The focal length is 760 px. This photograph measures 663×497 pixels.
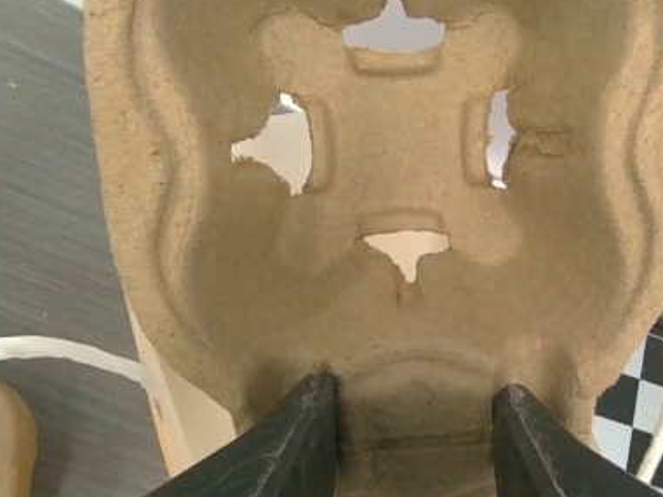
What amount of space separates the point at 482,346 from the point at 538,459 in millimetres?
53

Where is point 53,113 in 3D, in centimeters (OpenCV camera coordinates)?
(-18.1, -8.8, 53.0)

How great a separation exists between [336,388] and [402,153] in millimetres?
51

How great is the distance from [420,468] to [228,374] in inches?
1.65

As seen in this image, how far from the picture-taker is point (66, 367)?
47.2cm

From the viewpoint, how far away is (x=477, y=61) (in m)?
0.153

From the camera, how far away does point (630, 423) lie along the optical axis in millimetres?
494

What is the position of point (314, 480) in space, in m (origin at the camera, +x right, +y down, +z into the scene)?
(-0.002, 0.035, 0.111)

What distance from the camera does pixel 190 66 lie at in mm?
136

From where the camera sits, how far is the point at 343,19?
0.153 m

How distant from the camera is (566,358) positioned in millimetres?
140

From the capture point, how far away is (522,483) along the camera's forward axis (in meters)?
0.096

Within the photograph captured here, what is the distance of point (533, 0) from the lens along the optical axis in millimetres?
143

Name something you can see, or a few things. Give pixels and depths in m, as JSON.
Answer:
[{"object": "pulp cup carrier", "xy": [397, 171], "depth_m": 0.159}]

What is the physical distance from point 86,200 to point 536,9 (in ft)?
1.374

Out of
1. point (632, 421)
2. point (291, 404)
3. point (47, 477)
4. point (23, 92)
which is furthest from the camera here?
point (23, 92)

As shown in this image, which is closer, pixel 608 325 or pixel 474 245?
pixel 608 325

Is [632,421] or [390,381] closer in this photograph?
[390,381]
